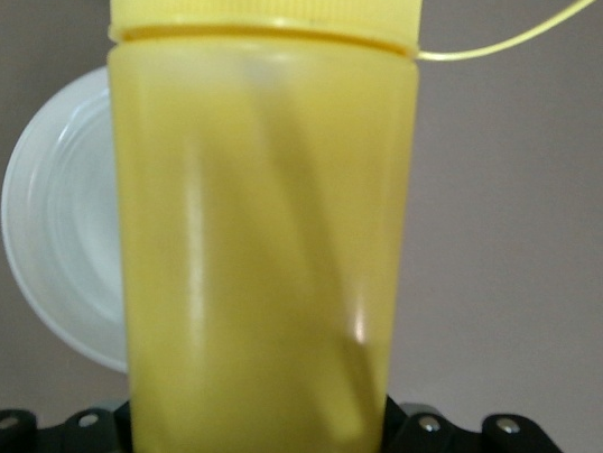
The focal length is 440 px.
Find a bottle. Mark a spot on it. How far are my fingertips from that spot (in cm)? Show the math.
Where the fingertips would meet: at (272, 373), depth: about 16.4 cm
Bottle: at (266, 227), depth: about 7.4 cm
Ahead = object depth - fingertip depth = 7.4 - 16.4 = -9.0 cm
Right of the fingertips: about 0.5 cm
Down from the fingertips: about -5.8 cm
Distance = sqrt(ahead^2 + right^2 + down^2) = sqrt((-9.0)^2 + 0.5^2 + (-5.8)^2) = 10.7 cm
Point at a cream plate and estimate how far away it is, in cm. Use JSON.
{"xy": [63, 236], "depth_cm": 27.5}
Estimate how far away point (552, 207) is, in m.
0.311
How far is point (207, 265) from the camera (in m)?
0.076
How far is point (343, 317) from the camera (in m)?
0.083
